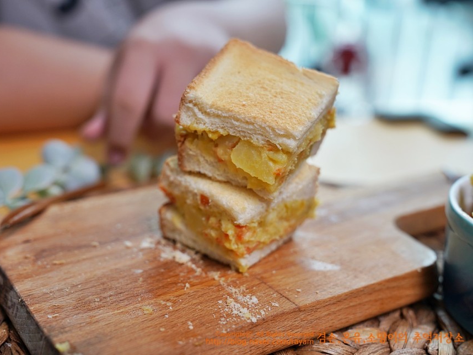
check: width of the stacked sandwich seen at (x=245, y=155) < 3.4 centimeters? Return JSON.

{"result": false}

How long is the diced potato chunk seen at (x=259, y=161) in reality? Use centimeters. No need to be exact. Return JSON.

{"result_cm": 2}

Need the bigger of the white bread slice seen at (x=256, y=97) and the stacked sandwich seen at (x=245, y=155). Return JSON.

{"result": "stacked sandwich"}

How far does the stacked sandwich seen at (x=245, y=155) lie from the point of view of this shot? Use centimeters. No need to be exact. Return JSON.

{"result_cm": 32}

